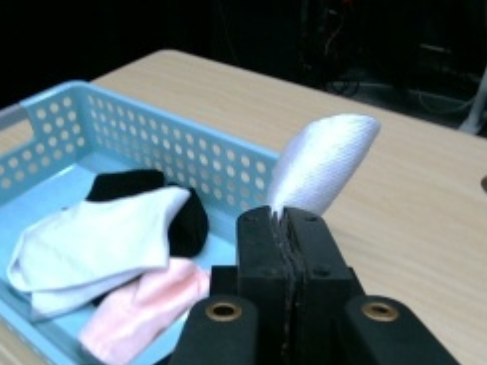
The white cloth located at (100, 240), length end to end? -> 143mm
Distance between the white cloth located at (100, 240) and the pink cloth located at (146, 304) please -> 64mm
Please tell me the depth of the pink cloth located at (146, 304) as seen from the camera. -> 311mm
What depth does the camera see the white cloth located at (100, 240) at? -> 335mm
